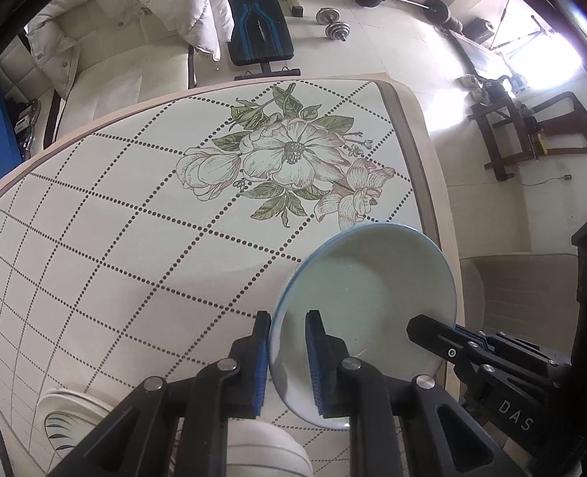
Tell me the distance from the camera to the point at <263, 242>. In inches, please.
7.8 in
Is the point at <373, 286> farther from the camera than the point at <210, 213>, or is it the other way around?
The point at <210, 213>
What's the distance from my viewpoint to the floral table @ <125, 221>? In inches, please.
6.8 in
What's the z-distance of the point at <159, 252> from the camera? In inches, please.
7.0 in
